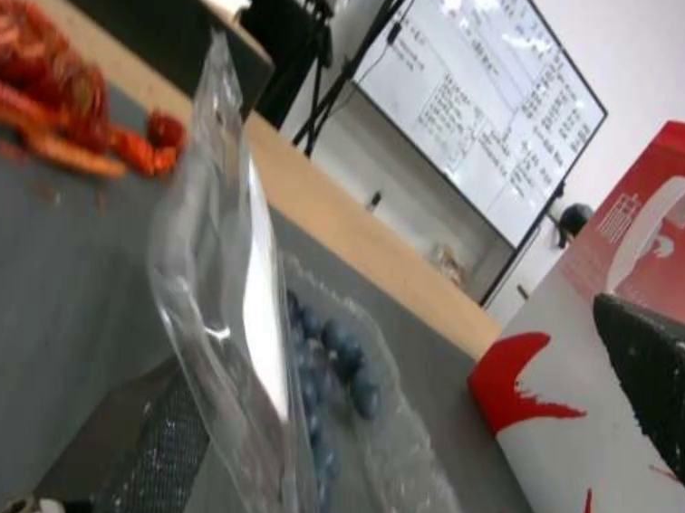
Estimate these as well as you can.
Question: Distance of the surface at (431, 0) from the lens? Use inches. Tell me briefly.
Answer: Roughly 96.0 inches.

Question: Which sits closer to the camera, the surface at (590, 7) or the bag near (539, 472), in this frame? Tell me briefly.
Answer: The bag near (539, 472), by the look of it.

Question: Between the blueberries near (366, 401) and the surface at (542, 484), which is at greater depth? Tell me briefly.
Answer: Probably the surface at (542, 484).

